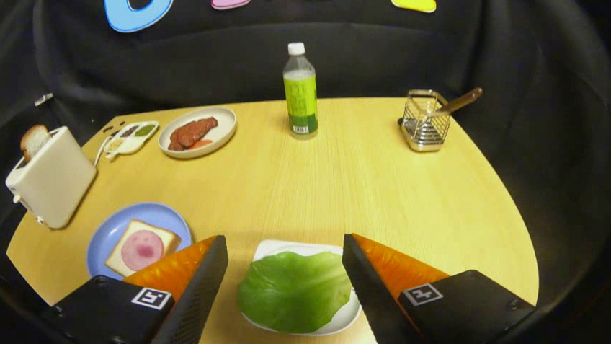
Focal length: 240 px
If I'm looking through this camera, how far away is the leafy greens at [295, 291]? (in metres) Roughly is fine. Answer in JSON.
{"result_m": 0.22}
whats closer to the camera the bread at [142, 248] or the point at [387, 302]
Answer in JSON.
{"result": "point at [387, 302]"}
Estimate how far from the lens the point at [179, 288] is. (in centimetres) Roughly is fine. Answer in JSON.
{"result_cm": 8}
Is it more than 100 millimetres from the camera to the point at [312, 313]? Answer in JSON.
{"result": true}
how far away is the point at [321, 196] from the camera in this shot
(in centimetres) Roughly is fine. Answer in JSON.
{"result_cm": 36}
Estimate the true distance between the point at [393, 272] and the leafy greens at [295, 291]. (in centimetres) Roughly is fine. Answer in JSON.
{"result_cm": 15}
